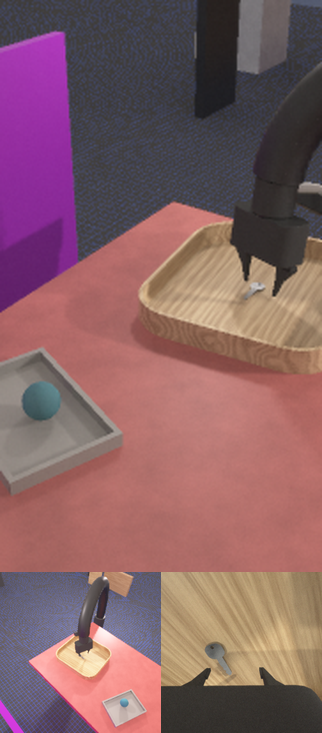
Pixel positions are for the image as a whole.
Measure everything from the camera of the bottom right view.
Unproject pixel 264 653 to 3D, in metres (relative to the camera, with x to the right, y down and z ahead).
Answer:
(0.026, 0.002, 0.134)

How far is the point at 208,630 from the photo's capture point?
4.46 inches

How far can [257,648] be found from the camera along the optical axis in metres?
0.13

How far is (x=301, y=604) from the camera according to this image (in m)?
0.10

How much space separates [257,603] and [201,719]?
93 millimetres

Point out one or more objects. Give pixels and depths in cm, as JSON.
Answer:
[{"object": "tray", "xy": [247, 627], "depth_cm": 11.4}, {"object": "key", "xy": [217, 655], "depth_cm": 12.7}]

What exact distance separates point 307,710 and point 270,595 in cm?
8.7

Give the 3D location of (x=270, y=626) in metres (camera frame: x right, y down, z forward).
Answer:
(0.029, -0.025, 0.114)

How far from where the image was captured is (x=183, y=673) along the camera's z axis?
0.14 metres

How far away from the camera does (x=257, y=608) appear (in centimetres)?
10.3

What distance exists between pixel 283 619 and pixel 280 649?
0.03 meters

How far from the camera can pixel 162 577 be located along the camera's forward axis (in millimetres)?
86

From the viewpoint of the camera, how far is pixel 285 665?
14.6 cm

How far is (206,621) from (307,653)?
11.7 centimetres

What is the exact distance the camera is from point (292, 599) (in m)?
0.10
